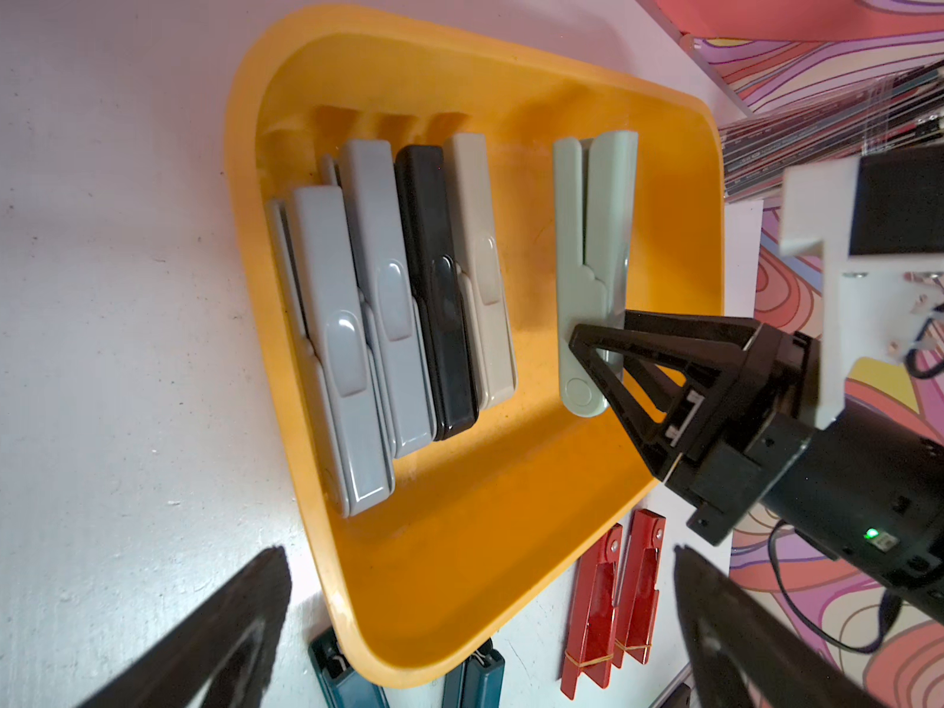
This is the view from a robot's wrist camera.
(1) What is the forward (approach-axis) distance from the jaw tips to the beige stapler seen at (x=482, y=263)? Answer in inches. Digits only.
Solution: 5.7
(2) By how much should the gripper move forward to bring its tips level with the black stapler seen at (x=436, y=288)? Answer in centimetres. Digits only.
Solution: 12.4
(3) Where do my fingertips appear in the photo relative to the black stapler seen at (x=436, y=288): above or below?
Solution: below
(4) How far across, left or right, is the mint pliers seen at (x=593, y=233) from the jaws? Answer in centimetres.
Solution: right by 6.3
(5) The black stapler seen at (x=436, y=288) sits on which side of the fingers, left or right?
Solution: left
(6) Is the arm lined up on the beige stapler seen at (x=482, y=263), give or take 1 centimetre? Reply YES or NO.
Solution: NO
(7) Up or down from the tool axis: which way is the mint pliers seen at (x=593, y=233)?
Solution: up
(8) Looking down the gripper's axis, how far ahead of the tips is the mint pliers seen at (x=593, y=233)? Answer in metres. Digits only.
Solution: 0.147
